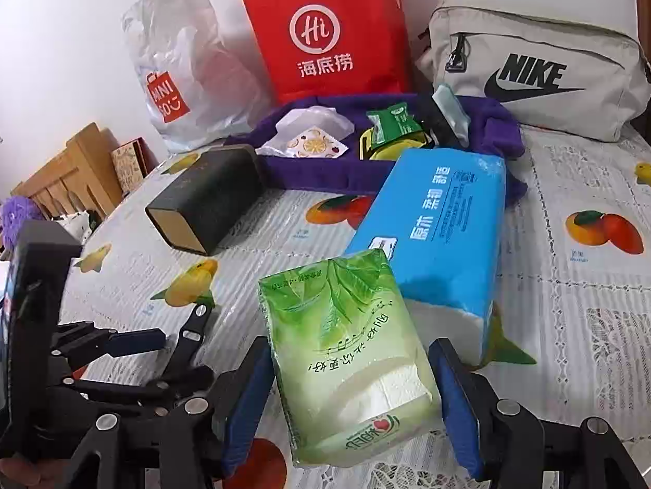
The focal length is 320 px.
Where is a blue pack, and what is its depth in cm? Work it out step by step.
Pixel: (434, 219)
Endpoints: (350, 241), (496, 262)
Apparent size = sqrt((496 - 350)^2 + (262 - 241)^2) = 148 px
Real size ≈ 8.5 cm
Depth = focal length * real size / apparent size = 320 * 8.5 / 148 = 18.4 cm
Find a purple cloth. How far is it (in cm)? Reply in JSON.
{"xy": [495, 129], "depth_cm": 30.8}
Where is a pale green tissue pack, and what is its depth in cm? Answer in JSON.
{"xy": [359, 390], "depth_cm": 9.6}
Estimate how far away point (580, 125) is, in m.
0.33
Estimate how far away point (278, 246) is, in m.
0.29
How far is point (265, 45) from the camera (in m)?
0.44
